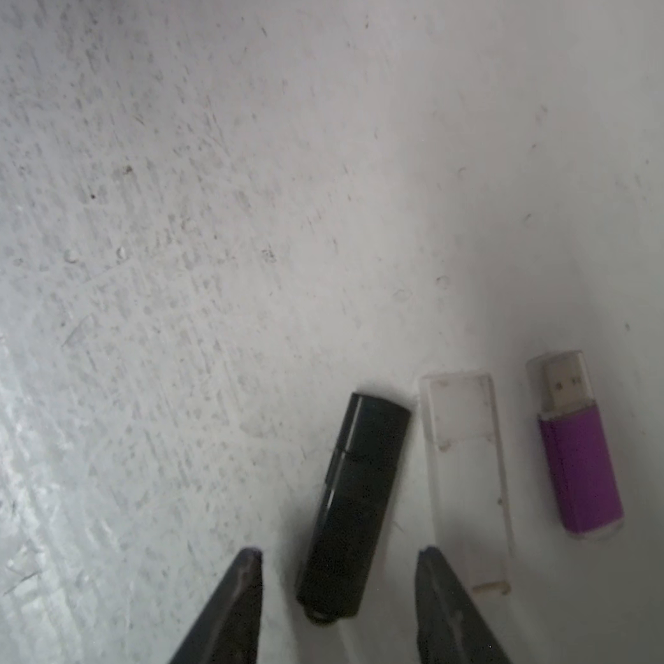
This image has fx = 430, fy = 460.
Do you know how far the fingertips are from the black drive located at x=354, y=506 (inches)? 0.6 inches
